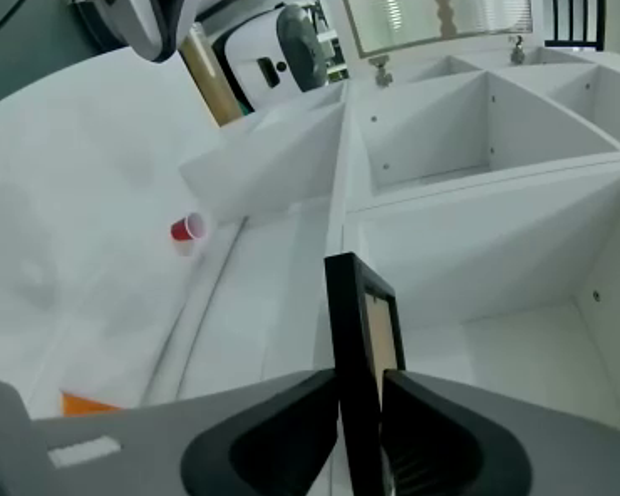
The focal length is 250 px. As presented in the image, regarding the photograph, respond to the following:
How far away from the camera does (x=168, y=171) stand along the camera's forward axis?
0.714m

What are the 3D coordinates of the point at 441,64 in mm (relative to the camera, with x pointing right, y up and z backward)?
(387, 592, -630)

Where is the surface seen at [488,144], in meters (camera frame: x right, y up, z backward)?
(0.433, 0.266, -0.507)

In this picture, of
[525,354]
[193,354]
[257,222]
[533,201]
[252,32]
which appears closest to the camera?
[533,201]

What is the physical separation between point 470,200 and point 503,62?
0.812 metres

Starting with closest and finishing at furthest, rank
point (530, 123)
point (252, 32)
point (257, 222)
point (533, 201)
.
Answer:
point (533, 201), point (530, 123), point (257, 222), point (252, 32)

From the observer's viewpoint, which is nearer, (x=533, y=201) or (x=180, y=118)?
(x=533, y=201)

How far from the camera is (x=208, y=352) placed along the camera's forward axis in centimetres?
54.8

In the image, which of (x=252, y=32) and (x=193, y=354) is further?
(x=252, y=32)

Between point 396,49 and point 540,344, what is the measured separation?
0.862m

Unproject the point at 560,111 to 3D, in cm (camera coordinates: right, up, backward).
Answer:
(35.0, 20.7, -23.0)

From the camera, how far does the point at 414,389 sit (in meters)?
0.082

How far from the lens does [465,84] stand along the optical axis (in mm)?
439

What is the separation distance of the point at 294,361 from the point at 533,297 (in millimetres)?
422

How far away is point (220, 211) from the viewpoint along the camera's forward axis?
838mm

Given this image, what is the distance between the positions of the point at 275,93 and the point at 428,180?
1.122 meters

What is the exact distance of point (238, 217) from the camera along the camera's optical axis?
83.9 cm

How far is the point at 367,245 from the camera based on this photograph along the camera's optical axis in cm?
24.5

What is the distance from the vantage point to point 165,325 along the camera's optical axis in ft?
1.999

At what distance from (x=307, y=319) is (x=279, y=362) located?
101mm

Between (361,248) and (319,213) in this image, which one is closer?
(361,248)

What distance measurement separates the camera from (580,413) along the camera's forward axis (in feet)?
0.590

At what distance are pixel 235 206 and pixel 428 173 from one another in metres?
0.586
